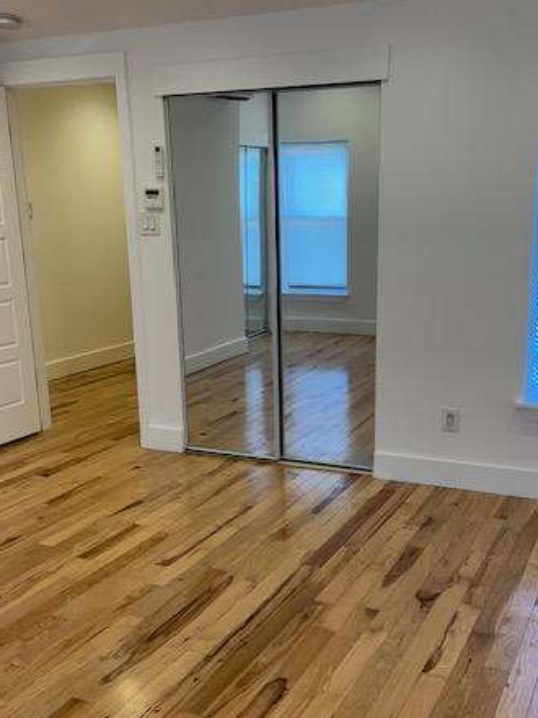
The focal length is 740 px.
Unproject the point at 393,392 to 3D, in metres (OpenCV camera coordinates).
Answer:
(0.67, 0.18, 3.95)

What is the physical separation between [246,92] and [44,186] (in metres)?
3.04

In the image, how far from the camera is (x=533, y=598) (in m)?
2.73

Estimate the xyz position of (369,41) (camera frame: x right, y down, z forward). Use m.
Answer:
(0.49, -1.53, 3.69)

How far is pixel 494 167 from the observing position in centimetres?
355

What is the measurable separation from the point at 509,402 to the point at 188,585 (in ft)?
6.06

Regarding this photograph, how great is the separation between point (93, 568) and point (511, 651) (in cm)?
169

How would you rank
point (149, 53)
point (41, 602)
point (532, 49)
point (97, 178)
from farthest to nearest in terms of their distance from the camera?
1. point (97, 178)
2. point (149, 53)
3. point (532, 49)
4. point (41, 602)

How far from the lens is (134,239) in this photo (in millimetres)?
4440

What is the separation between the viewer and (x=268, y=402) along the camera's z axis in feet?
15.0

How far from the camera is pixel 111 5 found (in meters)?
3.80

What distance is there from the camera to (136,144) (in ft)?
14.3

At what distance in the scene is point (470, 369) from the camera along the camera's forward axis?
12.3ft

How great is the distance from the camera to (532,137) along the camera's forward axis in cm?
346

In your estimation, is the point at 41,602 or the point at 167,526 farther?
the point at 167,526

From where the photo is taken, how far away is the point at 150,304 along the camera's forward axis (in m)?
4.49

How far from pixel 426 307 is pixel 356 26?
1.40 metres

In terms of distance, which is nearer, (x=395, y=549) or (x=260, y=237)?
(x=395, y=549)

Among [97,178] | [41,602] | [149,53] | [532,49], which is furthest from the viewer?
[97,178]

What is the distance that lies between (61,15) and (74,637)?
10.1 ft

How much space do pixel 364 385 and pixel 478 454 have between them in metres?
0.85

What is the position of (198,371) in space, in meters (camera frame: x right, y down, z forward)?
(-0.44, 0.08, 4.62)
